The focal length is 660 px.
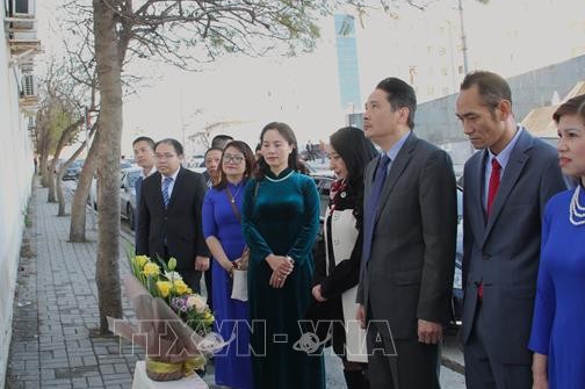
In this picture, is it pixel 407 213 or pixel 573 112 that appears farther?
pixel 407 213

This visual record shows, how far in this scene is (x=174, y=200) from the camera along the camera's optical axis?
19.3ft

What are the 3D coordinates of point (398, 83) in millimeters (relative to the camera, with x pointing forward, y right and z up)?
(3518, 557, 586)

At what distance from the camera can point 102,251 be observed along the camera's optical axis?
22.9ft

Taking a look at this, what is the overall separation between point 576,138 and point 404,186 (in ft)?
2.94

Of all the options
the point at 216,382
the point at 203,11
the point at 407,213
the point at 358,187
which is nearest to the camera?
the point at 407,213

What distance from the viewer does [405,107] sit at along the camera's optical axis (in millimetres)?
3531

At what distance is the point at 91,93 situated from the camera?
18805 millimetres

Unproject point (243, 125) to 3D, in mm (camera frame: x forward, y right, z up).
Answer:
(72141, -5393, 7476)

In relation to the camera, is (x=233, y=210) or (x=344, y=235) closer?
(x=344, y=235)

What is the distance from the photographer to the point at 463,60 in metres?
25.6

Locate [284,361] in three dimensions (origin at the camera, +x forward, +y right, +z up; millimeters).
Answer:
(4511, -53, -1130)

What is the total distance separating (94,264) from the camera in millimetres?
12050

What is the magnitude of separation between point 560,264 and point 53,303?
768cm

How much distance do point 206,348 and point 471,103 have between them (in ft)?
5.50

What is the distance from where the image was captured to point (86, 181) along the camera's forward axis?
14.5m

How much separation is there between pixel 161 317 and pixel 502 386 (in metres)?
1.55

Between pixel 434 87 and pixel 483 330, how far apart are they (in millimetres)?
64509

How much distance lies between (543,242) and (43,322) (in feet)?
21.5

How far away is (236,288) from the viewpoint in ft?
16.6

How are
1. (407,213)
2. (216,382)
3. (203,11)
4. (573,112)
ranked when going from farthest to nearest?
(203,11) → (216,382) → (407,213) → (573,112)

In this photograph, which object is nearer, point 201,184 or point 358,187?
point 358,187

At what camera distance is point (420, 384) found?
338 centimetres
